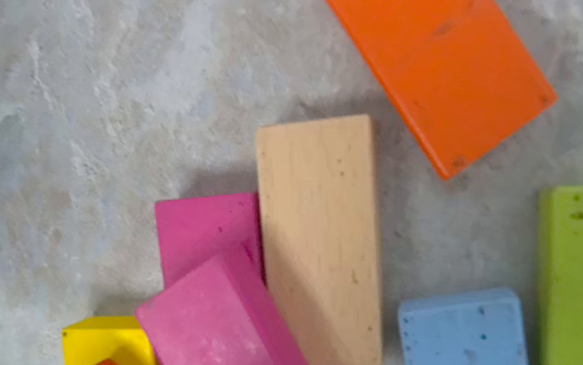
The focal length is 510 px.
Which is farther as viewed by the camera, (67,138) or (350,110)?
(67,138)

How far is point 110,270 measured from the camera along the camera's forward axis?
0.533 ft

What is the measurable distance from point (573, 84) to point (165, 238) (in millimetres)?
112

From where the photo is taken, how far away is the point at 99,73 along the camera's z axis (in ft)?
0.533

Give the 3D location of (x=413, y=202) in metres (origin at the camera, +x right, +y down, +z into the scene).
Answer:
(0.033, 0.006, 0.137)

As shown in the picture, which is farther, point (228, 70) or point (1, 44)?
point (1, 44)

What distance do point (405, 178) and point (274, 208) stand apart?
0.037 meters

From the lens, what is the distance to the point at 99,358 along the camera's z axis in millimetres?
146

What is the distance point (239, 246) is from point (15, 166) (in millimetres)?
90

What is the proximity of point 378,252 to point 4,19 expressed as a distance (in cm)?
13.5

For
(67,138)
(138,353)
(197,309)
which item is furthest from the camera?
(67,138)

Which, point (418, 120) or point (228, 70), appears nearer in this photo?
point (418, 120)

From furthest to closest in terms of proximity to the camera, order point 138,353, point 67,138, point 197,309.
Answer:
point 67,138 > point 138,353 > point 197,309

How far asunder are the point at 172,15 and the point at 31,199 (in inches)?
2.85

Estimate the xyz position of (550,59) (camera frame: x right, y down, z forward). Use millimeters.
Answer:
(65, -28, 128)

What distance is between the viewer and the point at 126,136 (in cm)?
16.0

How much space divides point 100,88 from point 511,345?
13.6 centimetres

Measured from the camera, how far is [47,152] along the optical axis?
6.62 inches

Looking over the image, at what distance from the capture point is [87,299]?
0.541 feet

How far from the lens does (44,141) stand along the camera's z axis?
0.552 ft

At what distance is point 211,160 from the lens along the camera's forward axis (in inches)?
6.01

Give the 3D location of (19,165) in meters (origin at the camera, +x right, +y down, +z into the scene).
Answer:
(-0.088, -0.003, 0.171)

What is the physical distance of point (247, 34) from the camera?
150mm
